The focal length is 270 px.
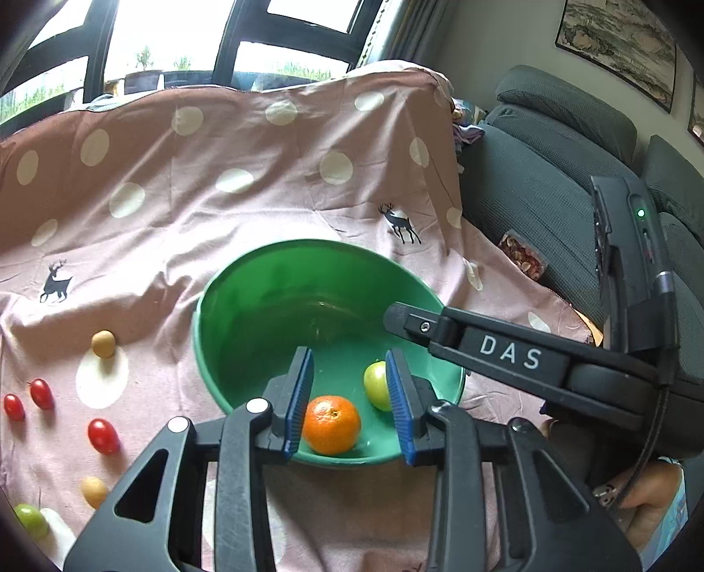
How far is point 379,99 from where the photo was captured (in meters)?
0.49

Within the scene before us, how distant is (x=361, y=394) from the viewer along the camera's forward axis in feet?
0.76

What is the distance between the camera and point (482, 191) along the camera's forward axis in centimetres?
60.3

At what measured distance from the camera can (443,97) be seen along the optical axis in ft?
1.64

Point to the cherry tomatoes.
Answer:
[103, 435]

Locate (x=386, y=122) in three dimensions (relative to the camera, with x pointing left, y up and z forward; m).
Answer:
(-0.069, 0.347, 0.490)

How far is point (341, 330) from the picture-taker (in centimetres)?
27.6

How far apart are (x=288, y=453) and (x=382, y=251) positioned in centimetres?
37.8

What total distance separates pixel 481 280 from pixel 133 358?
22.04 inches

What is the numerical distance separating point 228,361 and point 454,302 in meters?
0.30

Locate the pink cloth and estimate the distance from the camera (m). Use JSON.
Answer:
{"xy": [264, 185], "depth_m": 0.437}

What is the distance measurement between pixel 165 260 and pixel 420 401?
0.28 m

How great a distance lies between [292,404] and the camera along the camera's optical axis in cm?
8.0

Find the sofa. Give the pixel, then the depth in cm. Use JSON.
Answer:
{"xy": [540, 176], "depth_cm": 55.7}

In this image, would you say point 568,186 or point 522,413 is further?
point 568,186

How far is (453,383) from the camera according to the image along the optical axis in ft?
0.61

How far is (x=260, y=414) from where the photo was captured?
0.07 m

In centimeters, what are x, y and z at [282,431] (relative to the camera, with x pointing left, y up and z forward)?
(2.1, -4.2, 6.9)

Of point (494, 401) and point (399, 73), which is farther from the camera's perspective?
point (399, 73)
